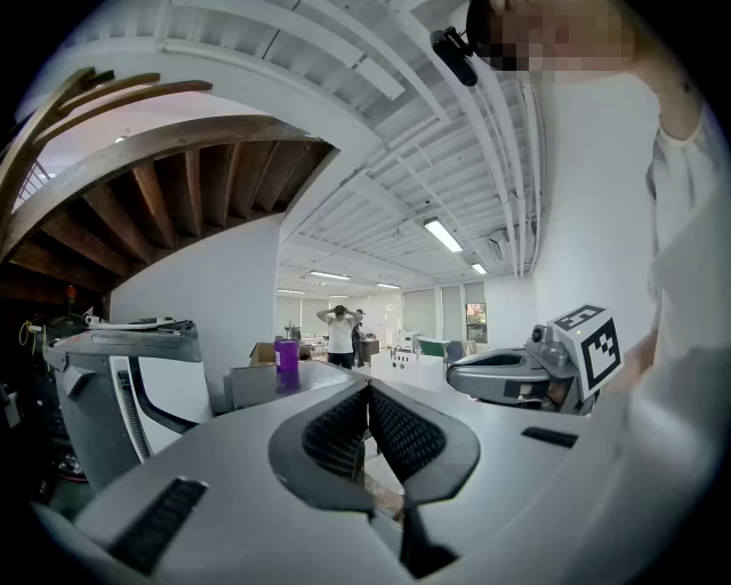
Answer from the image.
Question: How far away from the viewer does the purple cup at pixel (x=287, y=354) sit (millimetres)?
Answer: 954 millimetres

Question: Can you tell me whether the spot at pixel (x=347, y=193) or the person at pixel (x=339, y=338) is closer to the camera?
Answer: the spot at pixel (x=347, y=193)

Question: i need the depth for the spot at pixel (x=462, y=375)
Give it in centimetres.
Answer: 15.4 centimetres

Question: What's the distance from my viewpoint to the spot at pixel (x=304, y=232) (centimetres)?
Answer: 282.1 centimetres

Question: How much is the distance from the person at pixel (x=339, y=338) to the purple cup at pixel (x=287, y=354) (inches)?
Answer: 72.5 inches

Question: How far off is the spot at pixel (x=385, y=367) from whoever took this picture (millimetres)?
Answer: 3535 millimetres

